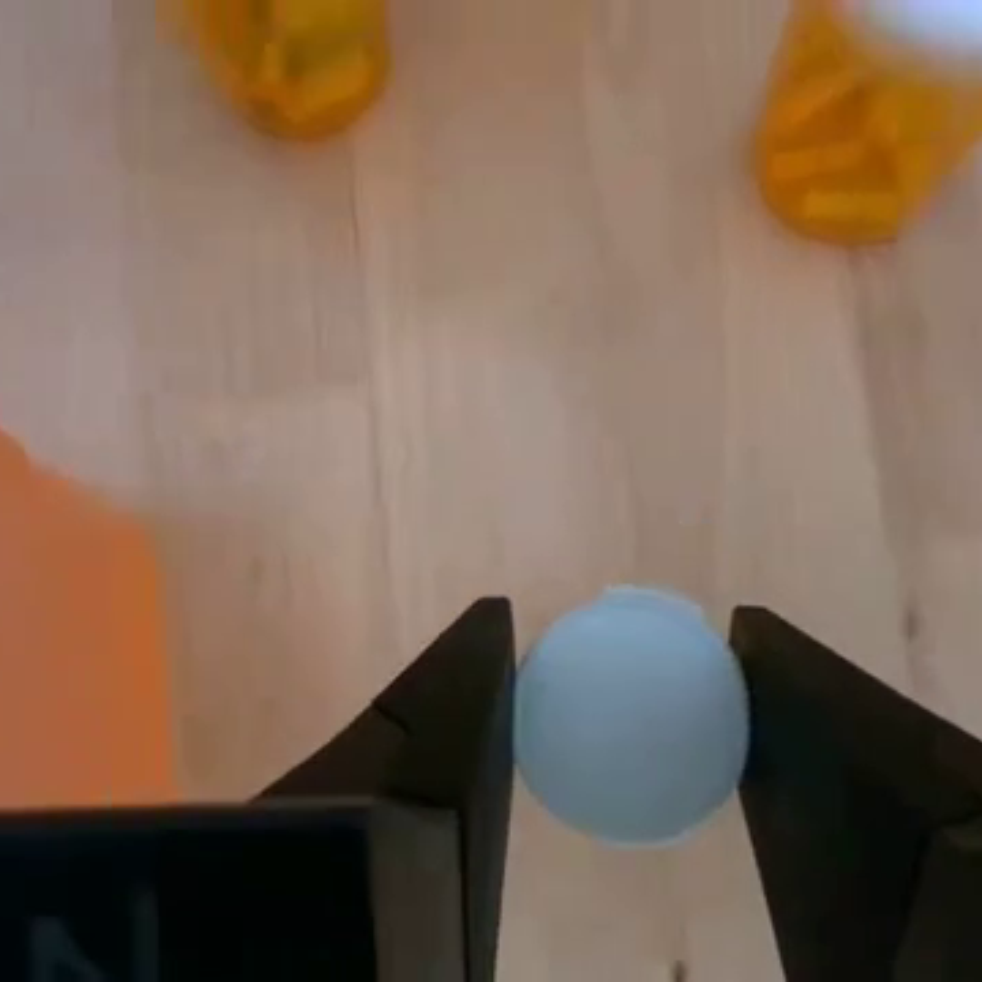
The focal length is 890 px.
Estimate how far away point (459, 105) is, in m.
0.183
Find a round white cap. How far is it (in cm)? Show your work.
Pixel: (631, 707)
Edges: (516, 716), (746, 716)
Span in pixels = 746 − 516 = 230 px
Real span ≈ 2.4 cm
Distance = focal length × real span ÷ span in pixels = 890 × 2.4 ÷ 230 = 9.3 cm
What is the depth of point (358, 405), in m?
0.174
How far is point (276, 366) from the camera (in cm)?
17.5
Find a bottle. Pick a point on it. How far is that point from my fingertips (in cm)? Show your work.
Where the fingertips would meet: pixel (637, 654), depth ≈ 11.0 cm
Bottle: pixel (295, 53), depth ≈ 15.5 cm
Forward = object depth − fingertip depth = 15.5 − 11.0 = 4.5 cm
Right of the fingertips ≈ -5.6 cm
Down from the fingertips ≈ -9.8 cm
Distance = √(forward² + right² + down²) = √(4.5² + (-5.6)² + (-9.8)²) = 12.2 cm
